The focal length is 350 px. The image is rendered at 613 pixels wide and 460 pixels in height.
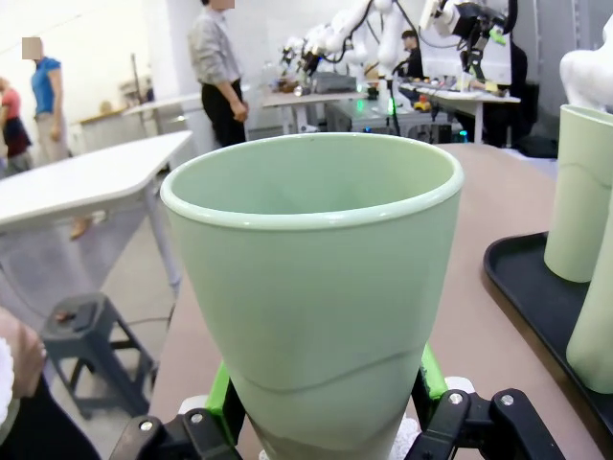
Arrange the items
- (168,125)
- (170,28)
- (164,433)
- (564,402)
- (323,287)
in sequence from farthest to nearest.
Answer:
(168,125), (170,28), (564,402), (164,433), (323,287)

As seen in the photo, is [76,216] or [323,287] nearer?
[323,287]

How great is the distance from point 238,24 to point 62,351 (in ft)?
14.882

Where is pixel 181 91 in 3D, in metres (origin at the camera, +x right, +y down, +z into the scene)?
(-1.210, -1.421, 3.085)

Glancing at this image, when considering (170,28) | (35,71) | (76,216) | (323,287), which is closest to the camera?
(323,287)

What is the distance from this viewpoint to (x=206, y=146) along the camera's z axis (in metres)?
3.478

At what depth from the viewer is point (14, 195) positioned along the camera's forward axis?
32.68 inches

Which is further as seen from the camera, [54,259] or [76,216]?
[54,259]

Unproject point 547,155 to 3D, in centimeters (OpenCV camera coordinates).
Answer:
(161.0, -53.8, 189.1)

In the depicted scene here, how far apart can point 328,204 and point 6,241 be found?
165.68 inches

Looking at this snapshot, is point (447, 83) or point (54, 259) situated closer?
point (447, 83)

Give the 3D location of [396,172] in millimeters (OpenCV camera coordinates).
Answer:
(30, -21, 113)

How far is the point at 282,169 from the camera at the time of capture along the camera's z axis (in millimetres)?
124

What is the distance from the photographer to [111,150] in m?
1.092

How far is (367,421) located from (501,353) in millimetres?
183

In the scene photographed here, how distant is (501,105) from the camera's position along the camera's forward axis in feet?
6.739

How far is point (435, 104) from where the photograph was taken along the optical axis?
1.965m

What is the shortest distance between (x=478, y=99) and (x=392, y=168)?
2.147 meters

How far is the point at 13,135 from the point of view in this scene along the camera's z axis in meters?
2.860

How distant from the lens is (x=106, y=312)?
1.049 meters

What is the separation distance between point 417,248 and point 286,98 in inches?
72.60

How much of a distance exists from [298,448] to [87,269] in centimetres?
249.7

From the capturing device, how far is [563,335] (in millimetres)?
218
